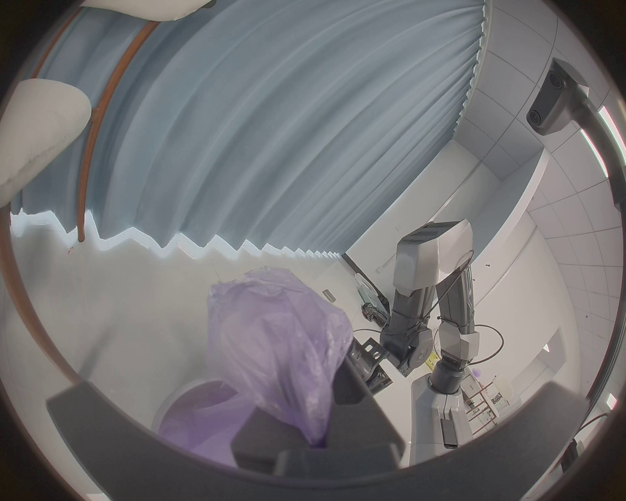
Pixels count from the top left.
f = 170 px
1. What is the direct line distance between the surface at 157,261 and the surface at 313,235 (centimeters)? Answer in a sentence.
A straight line from the surface at 157,261 to the surface at 313,235 would be 110.4 centimetres long.
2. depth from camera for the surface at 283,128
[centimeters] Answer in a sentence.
Seen from the camera, the surface at 283,128 lies at a depth of 48.5 centimetres.
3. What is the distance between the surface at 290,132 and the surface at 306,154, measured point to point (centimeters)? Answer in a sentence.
From the surface at 290,132 to the surface at 306,154 it is 11.5 centimetres.
